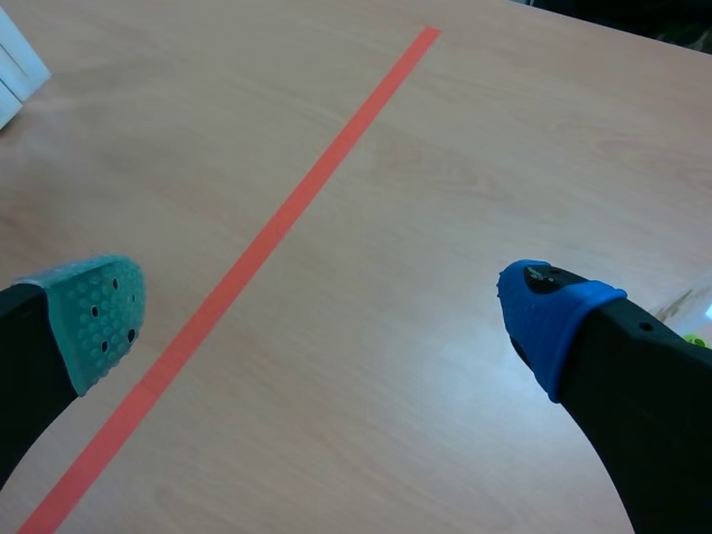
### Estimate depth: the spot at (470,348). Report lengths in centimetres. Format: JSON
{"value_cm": 32.3}

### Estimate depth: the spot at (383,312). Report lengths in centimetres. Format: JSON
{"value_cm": 34.1}

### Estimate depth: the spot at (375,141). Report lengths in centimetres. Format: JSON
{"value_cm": 42.6}

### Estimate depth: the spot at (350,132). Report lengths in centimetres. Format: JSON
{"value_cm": 43.3}

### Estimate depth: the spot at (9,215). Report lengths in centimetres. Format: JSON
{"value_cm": 39.5}

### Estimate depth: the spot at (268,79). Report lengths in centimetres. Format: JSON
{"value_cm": 47.8}

